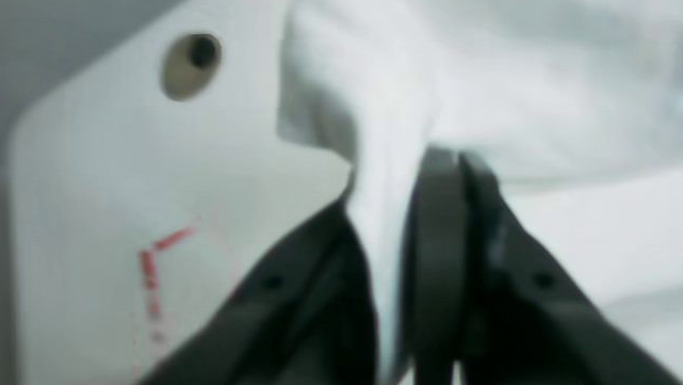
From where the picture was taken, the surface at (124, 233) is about 0.528 meters away.
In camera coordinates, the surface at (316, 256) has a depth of 0.093 meters.
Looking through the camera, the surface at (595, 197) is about 0.313 meters away.
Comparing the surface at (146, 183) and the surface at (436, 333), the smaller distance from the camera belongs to the surface at (436, 333).
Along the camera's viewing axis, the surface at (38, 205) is 0.618 meters out.
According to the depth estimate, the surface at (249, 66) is 0.524 meters from the camera.
